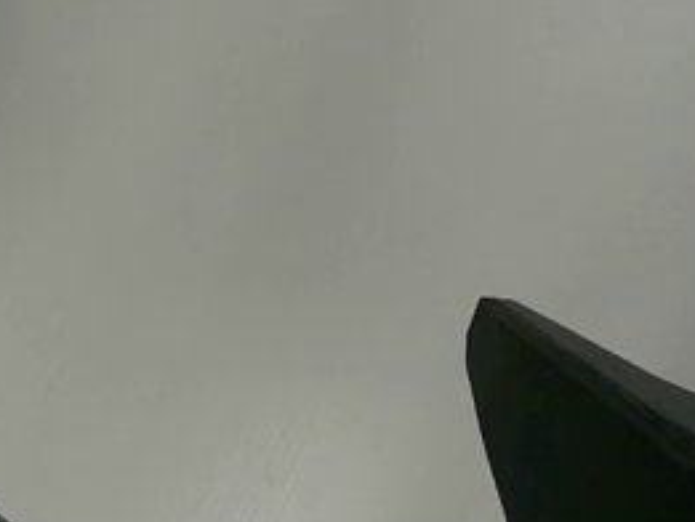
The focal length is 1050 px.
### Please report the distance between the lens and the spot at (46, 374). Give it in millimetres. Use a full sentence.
Looking through the camera, the spot at (46, 374) is about 497 mm away.

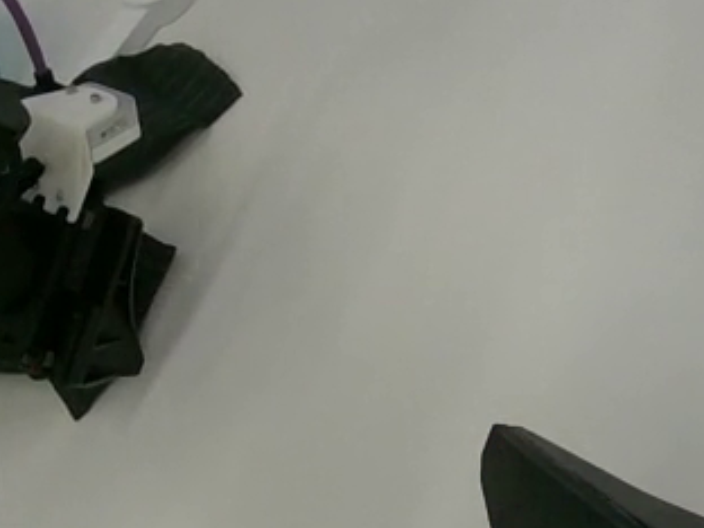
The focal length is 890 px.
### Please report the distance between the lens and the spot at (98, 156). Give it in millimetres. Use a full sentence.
Looking through the camera, the spot at (98, 156) is about 454 mm away.

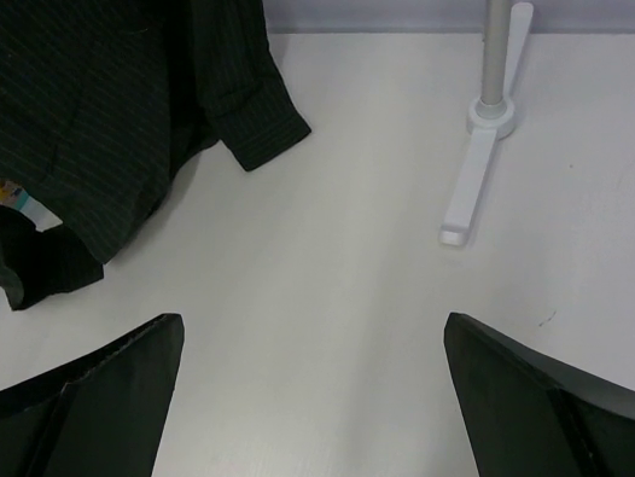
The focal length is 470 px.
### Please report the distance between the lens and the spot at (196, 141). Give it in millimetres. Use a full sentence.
Looking through the camera, the spot at (196, 141) is about 679 mm away.

